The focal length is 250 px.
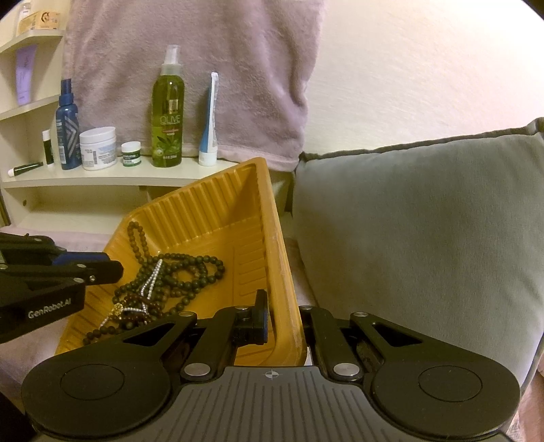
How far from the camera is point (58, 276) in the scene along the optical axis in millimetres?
102

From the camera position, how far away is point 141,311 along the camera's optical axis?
0.679ft

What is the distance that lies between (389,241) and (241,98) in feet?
0.93

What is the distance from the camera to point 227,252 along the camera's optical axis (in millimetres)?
273

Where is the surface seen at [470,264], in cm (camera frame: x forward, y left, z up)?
(14.7, -15.0, -2.3)

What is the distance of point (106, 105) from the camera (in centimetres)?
30.1

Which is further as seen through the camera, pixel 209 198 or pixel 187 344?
pixel 209 198

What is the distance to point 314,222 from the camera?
303 millimetres

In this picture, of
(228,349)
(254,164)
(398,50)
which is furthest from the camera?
(398,50)

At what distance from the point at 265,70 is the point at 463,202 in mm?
301

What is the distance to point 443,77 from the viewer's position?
35.2 cm

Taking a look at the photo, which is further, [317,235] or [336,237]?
[317,235]

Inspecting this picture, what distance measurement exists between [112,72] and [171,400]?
428 mm

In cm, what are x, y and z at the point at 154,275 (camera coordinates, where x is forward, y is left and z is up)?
(24.8, 12.5, -4.4)

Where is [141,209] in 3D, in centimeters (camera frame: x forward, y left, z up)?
(31.0, 17.5, 3.3)

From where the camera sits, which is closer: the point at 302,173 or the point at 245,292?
the point at 245,292

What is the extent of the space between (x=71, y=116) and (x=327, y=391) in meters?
0.45

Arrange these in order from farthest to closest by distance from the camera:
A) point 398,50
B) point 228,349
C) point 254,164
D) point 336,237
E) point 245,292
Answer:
point 398,50
point 254,164
point 336,237
point 245,292
point 228,349

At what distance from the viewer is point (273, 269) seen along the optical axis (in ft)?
0.41

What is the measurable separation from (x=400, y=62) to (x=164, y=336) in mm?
519

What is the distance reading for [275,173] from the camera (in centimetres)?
42.0

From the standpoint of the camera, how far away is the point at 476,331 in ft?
0.44

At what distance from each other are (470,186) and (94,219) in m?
0.53
